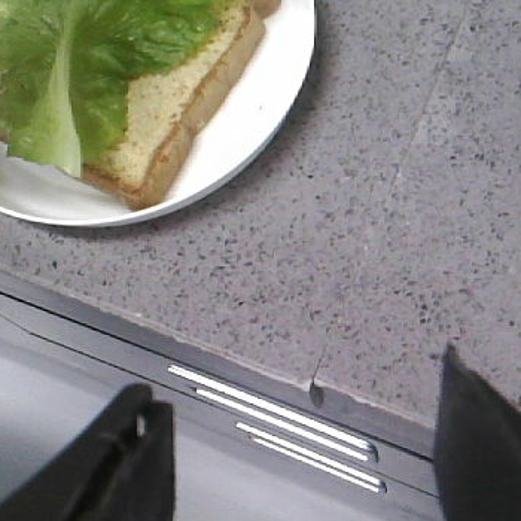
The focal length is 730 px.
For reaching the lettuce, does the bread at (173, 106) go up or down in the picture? up
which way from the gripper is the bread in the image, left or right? left
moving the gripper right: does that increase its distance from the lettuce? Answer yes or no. Yes
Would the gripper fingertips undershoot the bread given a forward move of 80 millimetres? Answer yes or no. Yes
